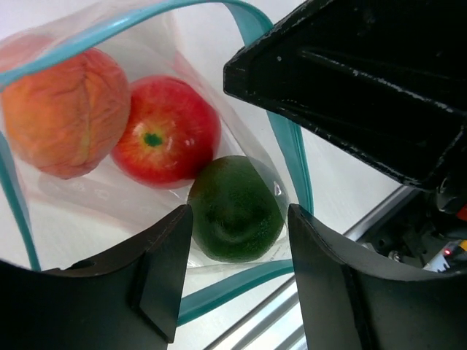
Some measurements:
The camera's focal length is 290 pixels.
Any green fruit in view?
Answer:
yes
